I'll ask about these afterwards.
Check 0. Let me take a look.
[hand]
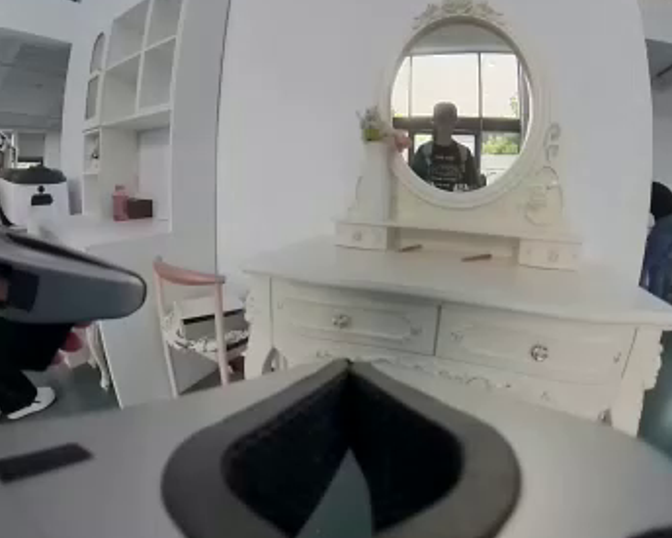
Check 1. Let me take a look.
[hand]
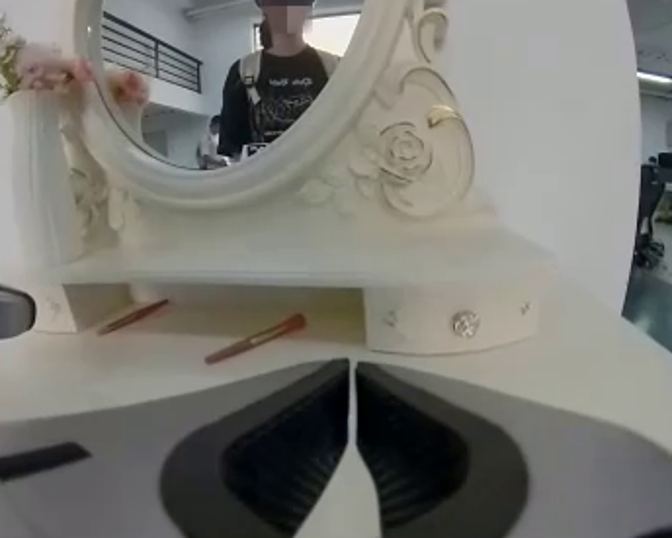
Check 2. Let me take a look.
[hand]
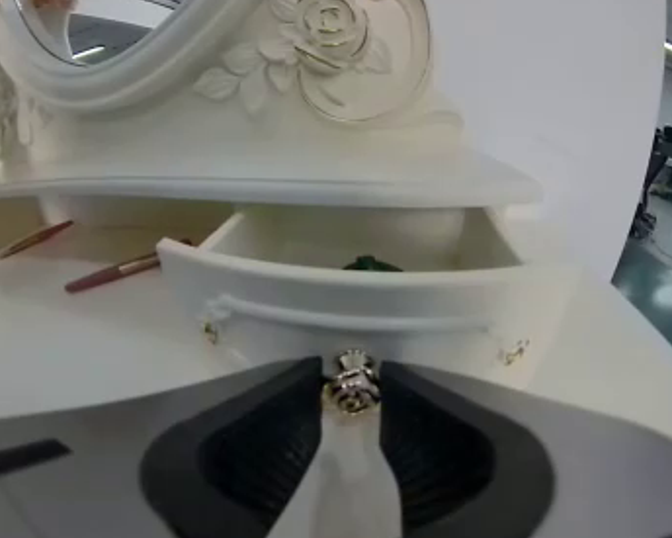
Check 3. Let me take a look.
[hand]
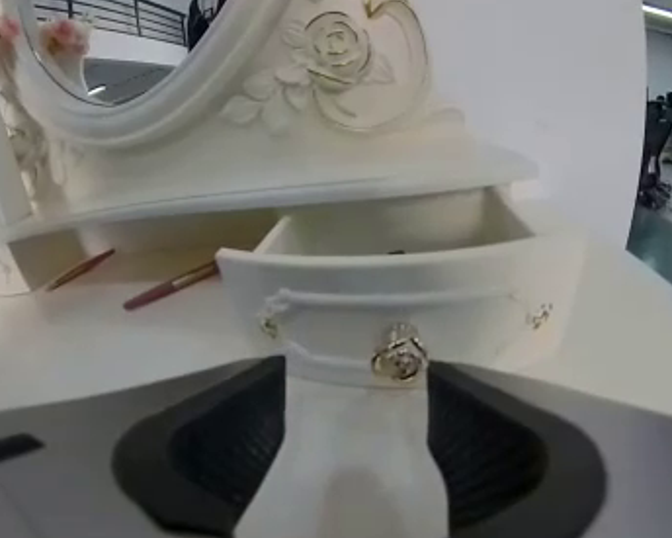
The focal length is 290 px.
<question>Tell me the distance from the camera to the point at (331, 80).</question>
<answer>Approximately 23.9 centimetres.</answer>
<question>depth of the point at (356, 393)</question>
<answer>Looks like 15.2 centimetres.</answer>
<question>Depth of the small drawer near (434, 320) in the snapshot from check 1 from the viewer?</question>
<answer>Around 25.4 centimetres.</answer>
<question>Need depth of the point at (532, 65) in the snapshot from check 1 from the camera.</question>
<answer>Maybe 26.5 centimetres.</answer>
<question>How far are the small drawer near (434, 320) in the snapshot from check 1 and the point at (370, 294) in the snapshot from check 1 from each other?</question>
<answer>6.2 centimetres</answer>
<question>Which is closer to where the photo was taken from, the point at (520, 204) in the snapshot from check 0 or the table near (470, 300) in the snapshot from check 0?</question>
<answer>Looks like the table near (470, 300) in the snapshot from check 0.</answer>
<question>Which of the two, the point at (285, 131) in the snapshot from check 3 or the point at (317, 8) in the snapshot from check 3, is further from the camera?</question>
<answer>That's the point at (285, 131) in the snapshot from check 3.</answer>
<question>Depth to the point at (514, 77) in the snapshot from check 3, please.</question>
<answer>Depth: 22.5 centimetres.</answer>
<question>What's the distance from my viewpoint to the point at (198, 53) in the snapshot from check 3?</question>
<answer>Somewhere near 22.9 centimetres.</answer>
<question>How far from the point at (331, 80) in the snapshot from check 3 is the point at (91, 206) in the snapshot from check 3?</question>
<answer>roughly 26.8 centimetres</answer>
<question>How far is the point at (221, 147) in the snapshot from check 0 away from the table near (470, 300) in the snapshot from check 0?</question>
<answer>Best guess: 120.3 centimetres.</answer>
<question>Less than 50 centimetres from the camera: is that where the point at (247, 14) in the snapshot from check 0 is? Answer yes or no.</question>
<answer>no</answer>
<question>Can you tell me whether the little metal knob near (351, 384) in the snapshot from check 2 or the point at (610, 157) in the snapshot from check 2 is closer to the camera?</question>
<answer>I'd say the little metal knob near (351, 384) in the snapshot from check 2.</answer>
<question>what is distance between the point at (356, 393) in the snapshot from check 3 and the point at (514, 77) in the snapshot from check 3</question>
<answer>They're about 31.3 centimetres apart.</answer>
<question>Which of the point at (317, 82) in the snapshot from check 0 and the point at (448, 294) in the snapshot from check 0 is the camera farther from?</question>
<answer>The point at (317, 82) in the snapshot from check 0, I'd say.</answer>
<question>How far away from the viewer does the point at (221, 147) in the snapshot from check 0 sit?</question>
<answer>About 122.4 centimetres from the camera.</answer>
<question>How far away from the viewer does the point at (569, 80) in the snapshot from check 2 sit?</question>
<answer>Maybe 19.8 centimetres.</answer>
